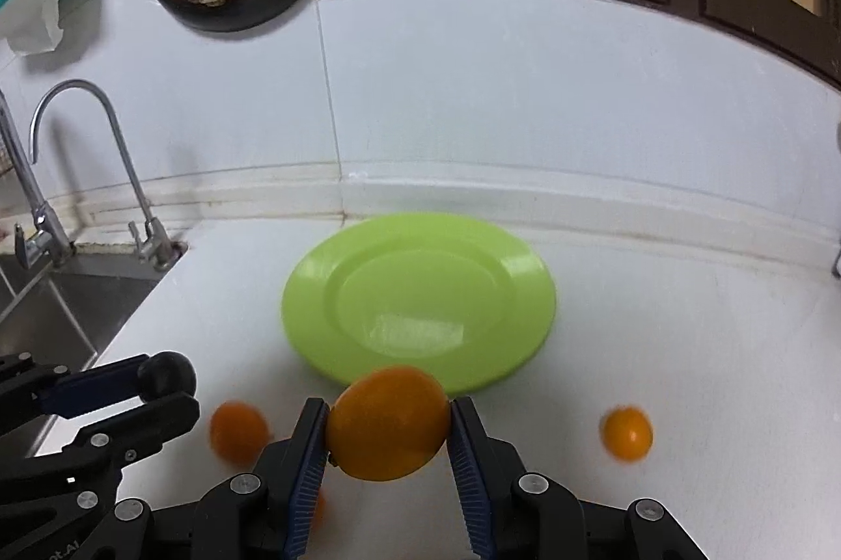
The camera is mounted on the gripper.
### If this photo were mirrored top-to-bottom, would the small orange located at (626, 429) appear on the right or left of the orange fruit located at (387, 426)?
right

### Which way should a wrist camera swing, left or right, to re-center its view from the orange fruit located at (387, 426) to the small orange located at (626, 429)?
right

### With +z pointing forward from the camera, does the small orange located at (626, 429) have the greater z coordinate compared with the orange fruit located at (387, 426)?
yes

